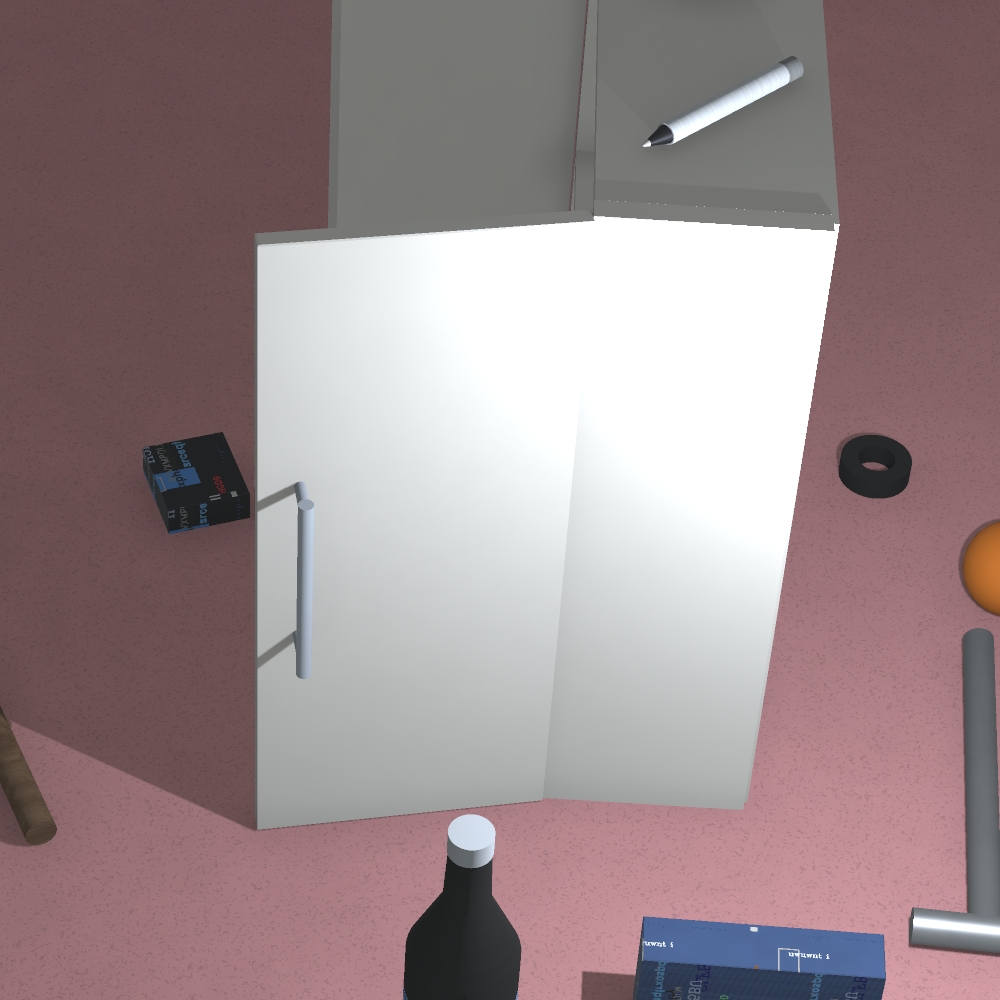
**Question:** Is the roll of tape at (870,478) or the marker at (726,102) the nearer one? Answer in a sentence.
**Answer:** The marker is closest.

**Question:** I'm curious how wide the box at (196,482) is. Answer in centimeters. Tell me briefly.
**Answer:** About 8 centimeters across.

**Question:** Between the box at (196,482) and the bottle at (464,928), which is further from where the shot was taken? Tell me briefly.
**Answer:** Probably the box.

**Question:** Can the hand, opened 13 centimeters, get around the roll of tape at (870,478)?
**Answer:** Yes.

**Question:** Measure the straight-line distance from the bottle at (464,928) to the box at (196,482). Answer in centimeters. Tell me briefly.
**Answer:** Estimated: 70 centimeters.

